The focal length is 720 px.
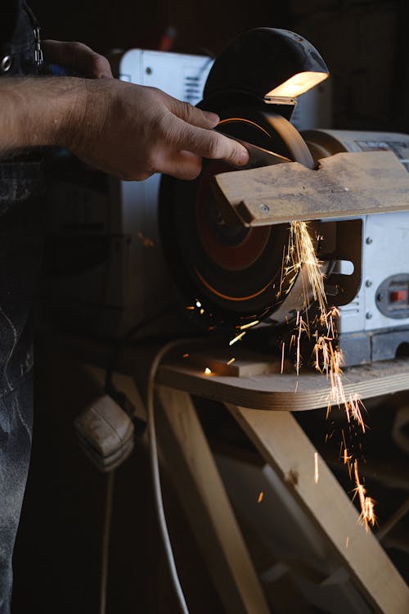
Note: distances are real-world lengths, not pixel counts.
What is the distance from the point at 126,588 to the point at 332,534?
799mm

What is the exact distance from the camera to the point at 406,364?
106 centimetres

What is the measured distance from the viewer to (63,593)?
5.78 feet

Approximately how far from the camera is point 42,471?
1799mm

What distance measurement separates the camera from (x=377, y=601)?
3.61 ft

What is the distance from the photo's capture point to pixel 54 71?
1.08 m

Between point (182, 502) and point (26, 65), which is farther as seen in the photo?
point (182, 502)

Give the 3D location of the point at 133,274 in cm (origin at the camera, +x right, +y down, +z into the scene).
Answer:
(-13, -6, 130)

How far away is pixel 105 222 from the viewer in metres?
1.32

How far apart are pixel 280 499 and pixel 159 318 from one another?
46 cm

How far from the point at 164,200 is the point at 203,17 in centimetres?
67

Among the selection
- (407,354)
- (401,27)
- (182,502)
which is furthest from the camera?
(401,27)

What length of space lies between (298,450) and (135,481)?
28.2 inches

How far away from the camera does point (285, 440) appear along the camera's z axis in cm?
106

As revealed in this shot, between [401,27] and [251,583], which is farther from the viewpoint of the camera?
[401,27]

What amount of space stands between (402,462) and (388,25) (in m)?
0.94

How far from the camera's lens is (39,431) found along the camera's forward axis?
1.78 m

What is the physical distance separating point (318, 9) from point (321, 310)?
0.95 metres

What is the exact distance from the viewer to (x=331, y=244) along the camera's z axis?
39.6 inches

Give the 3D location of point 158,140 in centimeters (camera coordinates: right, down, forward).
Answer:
(-5, -20, 85)

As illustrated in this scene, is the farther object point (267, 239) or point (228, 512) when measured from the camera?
point (228, 512)

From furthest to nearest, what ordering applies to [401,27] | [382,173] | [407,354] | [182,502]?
1. [401,27]
2. [182,502]
3. [407,354]
4. [382,173]

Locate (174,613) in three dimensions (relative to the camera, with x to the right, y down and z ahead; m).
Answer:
(-0.07, 0.70, 1.64)
